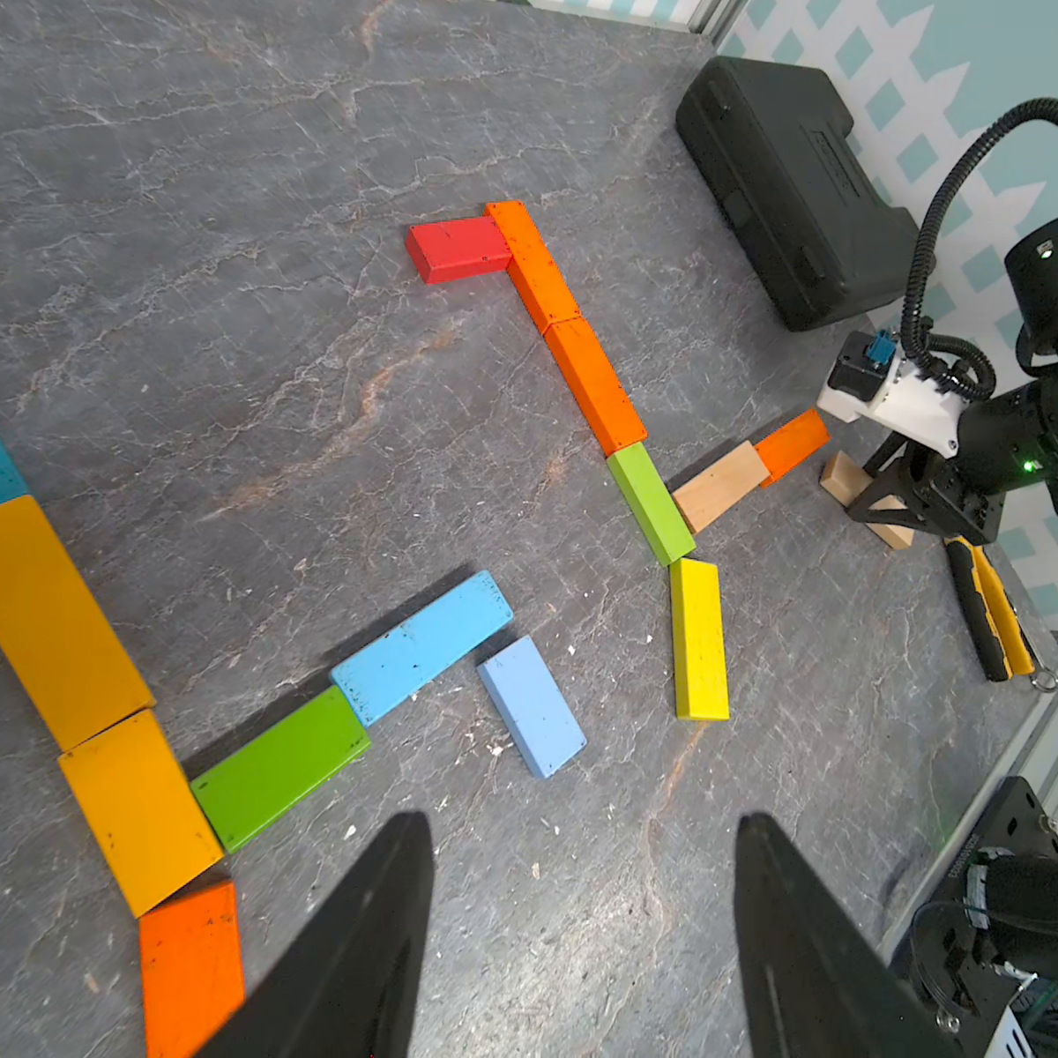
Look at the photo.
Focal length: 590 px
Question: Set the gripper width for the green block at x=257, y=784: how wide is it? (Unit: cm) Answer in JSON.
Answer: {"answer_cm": 2.9}

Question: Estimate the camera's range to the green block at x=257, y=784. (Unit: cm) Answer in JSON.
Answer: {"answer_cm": 23.1}

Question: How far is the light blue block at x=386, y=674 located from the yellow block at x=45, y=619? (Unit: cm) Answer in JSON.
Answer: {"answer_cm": 12.5}

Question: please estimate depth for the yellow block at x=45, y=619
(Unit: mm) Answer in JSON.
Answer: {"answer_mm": 218}

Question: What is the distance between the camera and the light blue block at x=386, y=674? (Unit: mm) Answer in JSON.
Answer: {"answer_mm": 266}

